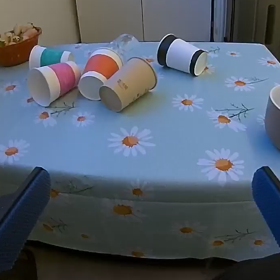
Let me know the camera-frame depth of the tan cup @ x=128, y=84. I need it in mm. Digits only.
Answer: 386
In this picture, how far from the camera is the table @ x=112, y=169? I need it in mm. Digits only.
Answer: 313
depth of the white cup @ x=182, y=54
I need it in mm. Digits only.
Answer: 468
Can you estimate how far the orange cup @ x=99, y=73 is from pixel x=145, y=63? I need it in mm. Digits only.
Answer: 81
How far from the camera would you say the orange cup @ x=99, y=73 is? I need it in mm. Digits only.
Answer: 414
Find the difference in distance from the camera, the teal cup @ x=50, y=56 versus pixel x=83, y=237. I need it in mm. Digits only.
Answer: 76
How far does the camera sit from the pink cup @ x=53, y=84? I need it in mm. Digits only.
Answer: 407
